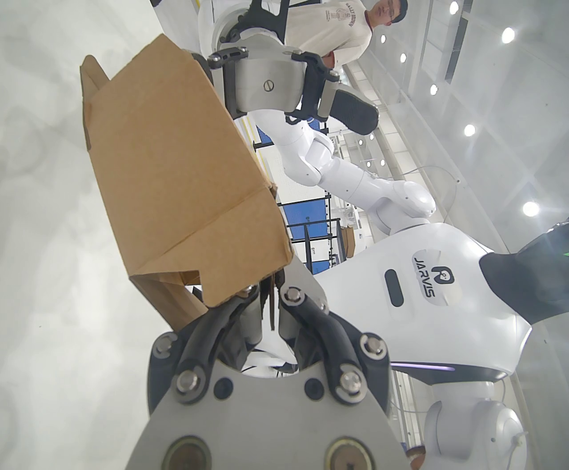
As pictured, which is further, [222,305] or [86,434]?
[86,434]

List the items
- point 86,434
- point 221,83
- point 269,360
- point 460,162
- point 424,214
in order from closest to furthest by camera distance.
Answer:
point 221,83 → point 86,434 → point 424,214 → point 269,360 → point 460,162

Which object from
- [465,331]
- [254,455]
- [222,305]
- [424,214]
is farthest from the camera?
[424,214]

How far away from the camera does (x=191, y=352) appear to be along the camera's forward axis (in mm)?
65

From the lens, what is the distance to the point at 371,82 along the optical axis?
18.102 feet

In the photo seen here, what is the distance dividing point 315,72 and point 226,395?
19.5cm

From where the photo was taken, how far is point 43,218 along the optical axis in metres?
0.201

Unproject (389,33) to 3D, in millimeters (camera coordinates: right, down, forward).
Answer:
(2647, -4623, 4424)

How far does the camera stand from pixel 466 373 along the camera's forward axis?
310 mm

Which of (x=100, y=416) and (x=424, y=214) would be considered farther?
(x=424, y=214)

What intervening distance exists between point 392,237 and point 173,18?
7.488ft

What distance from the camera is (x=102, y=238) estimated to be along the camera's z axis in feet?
0.874

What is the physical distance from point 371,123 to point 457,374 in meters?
0.412

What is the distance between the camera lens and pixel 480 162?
3.304m

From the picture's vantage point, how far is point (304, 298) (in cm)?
8.6

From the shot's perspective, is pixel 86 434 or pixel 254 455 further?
pixel 86 434

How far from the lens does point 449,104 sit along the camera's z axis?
3.582 meters

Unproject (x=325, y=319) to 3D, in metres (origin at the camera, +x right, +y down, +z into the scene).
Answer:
(0.020, 0.030, 0.078)

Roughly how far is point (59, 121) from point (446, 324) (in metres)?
0.587

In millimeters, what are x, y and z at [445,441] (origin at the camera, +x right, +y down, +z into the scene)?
(284, 332, 309)

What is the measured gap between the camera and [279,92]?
0.554ft

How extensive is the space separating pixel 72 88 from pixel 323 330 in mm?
376

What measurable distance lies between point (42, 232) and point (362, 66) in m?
7.712
